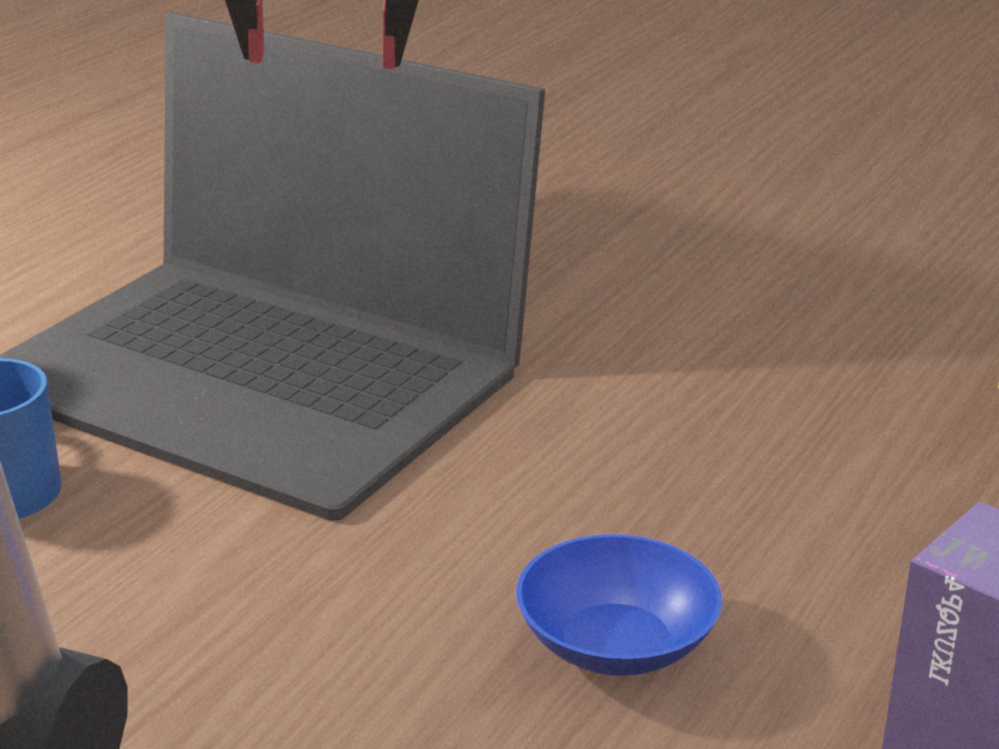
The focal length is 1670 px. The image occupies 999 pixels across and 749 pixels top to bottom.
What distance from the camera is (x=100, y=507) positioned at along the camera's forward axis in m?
1.079

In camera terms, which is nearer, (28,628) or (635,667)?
(28,628)

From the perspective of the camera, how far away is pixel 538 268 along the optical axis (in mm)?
1389

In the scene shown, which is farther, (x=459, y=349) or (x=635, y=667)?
(x=459, y=349)

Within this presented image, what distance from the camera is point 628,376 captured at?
1231 mm

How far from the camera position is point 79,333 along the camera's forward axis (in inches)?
49.64

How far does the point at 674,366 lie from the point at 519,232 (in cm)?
16.1

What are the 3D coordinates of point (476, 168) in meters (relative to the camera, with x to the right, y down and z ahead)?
(-0.016, -0.146, 1.189)

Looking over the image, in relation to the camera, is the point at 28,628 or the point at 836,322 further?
the point at 836,322

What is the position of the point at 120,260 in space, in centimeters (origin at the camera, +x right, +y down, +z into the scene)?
(-31.7, -9.5, 139.9)

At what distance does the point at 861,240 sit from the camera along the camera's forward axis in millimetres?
1440

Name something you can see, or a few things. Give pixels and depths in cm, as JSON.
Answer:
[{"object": "bowl", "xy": [618, 602], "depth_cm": 98.5}]

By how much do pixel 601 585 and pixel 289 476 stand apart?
229 millimetres

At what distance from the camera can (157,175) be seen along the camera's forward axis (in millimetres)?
1560

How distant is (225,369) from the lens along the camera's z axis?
3.971 ft

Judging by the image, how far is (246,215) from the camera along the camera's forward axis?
51.55 inches

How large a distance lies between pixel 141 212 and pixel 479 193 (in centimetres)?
42.1

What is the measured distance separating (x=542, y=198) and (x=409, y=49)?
44.1cm
